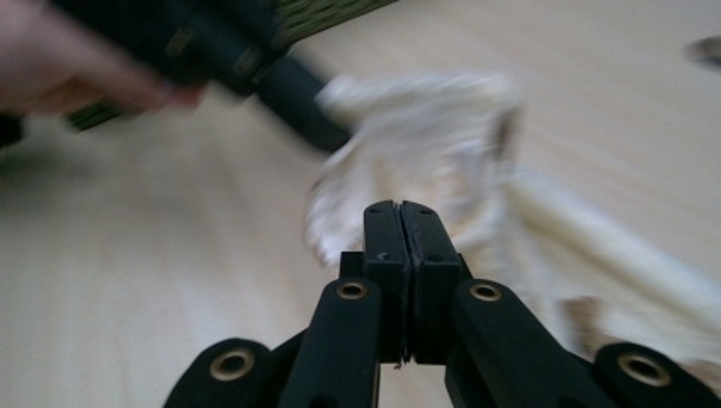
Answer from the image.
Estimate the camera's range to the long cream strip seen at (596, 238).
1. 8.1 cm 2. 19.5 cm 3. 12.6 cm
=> 2
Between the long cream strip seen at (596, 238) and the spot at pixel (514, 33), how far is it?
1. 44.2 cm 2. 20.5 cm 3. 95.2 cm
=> 2
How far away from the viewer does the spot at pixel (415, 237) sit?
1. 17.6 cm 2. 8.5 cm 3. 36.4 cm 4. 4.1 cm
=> 2
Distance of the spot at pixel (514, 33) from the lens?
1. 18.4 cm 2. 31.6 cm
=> 2
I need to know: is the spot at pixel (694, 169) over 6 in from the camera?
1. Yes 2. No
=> 1
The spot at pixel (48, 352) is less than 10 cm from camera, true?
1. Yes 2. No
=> 2
